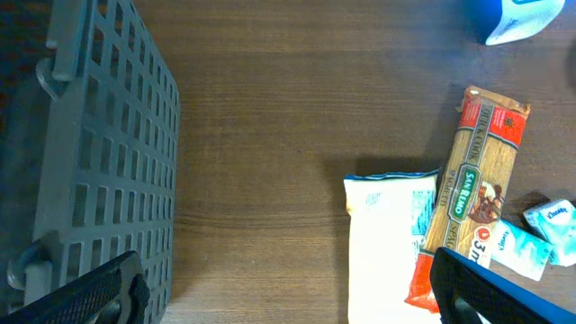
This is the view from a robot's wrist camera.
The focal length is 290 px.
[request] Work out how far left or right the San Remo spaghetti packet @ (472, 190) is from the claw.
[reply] Around 9.3 inches to the right.
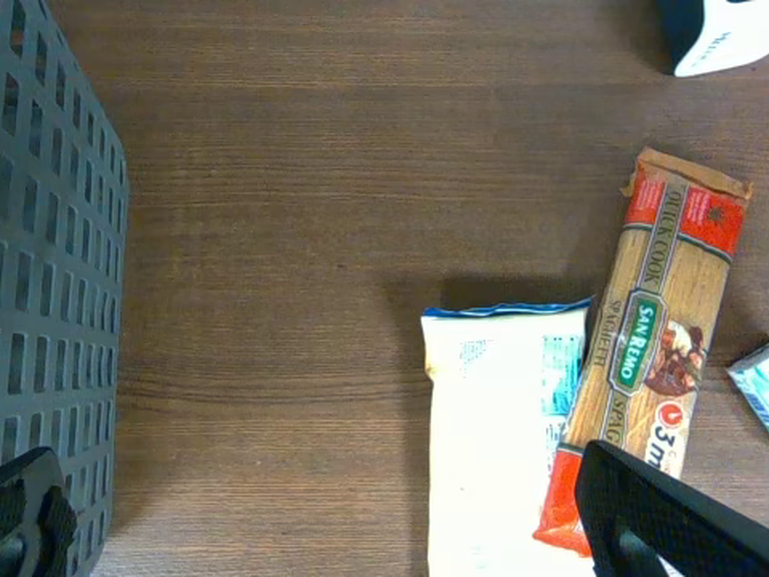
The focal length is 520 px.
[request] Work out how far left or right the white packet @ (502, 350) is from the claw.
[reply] Around 5.1 inches to the right.
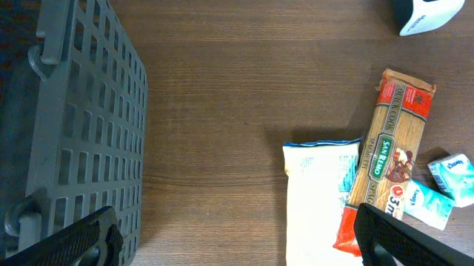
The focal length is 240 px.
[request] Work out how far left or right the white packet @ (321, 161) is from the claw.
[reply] Around 5.2 inches to the right.
